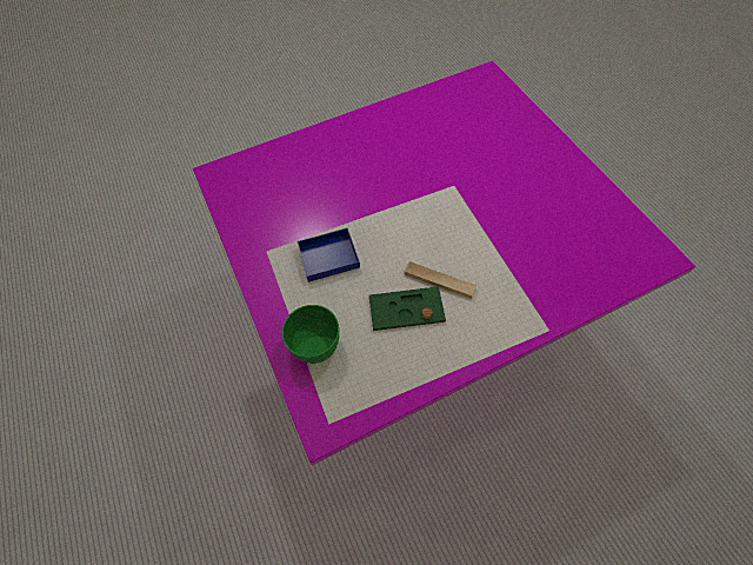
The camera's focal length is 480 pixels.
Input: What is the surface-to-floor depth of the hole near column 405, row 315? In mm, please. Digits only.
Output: 7
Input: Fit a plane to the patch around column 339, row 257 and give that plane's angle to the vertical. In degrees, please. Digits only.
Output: 90
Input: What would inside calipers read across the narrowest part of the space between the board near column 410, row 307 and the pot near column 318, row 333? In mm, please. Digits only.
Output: 76
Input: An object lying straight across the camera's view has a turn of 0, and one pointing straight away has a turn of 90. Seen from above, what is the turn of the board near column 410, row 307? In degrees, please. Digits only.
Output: 7
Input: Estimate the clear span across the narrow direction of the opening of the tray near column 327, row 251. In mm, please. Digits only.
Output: 99
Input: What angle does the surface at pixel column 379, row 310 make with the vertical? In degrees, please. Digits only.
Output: 90
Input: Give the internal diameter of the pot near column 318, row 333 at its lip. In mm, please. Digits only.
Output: 112
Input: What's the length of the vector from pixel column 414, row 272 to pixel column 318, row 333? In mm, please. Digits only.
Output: 261
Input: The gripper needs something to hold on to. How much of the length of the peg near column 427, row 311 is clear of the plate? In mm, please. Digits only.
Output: 13
